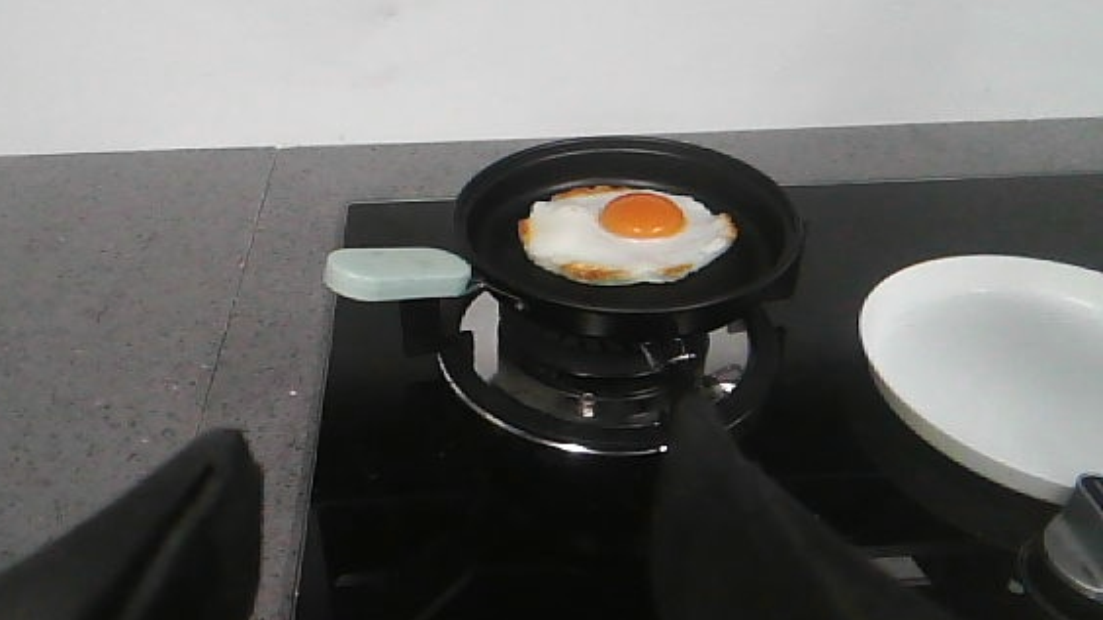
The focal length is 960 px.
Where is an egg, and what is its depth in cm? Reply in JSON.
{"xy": [591, 233], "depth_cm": 47.5}
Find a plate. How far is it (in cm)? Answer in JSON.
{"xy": [982, 345], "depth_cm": 50.8}
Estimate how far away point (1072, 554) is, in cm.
37.3
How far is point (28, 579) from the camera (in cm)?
7.9
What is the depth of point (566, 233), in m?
0.475
